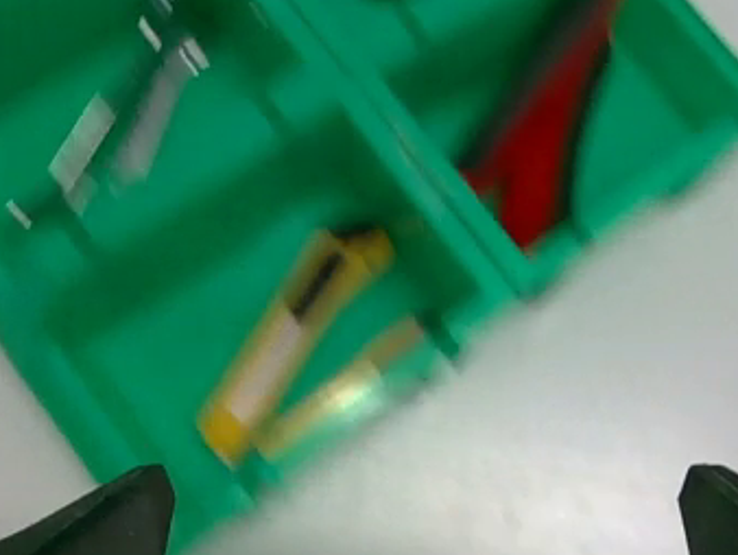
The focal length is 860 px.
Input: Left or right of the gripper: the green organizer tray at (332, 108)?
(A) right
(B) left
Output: (B)
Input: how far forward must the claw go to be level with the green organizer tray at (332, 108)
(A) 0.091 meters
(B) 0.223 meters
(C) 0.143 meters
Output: (B)
